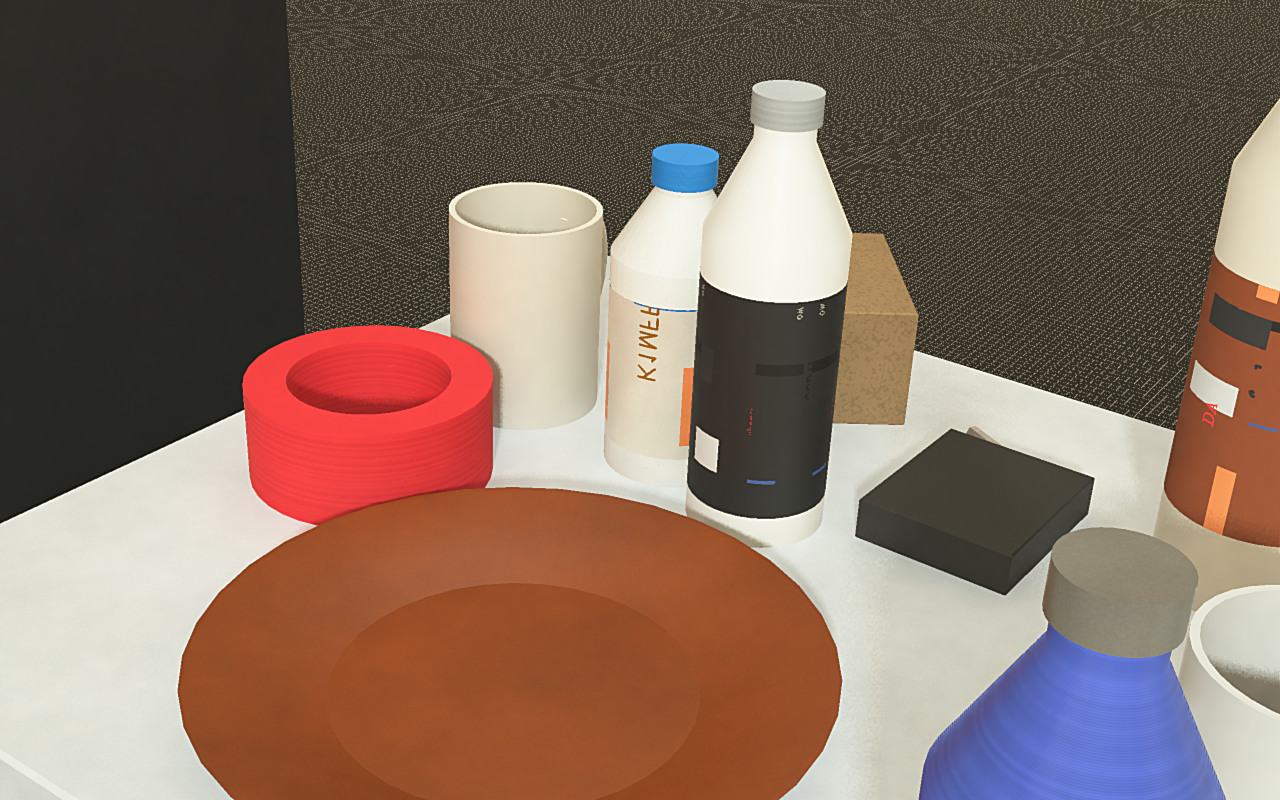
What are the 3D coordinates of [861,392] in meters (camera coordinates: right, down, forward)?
(0.113, -0.004, 0.831)

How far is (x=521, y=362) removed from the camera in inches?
31.57

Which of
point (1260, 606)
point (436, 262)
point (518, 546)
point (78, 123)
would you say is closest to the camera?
point (1260, 606)

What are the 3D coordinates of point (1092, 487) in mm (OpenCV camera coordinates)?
(210, 41, 759)

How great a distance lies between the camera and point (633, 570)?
69.2 cm

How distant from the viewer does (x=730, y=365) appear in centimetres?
69.5

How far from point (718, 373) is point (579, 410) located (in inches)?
5.73

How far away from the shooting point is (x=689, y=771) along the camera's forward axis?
58.0 cm

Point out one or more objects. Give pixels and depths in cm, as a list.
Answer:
- plate (510, 658): 64.2 cm

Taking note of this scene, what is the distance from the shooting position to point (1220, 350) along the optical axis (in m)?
0.656

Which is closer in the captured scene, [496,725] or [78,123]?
[496,725]

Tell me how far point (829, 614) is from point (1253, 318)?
0.678ft

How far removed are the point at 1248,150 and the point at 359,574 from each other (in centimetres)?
39.4

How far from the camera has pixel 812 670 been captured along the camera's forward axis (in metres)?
0.620

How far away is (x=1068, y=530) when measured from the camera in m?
0.749

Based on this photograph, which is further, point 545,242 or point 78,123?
point 78,123

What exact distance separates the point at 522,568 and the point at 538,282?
15.6cm

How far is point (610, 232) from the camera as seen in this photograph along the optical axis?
9.347 feet
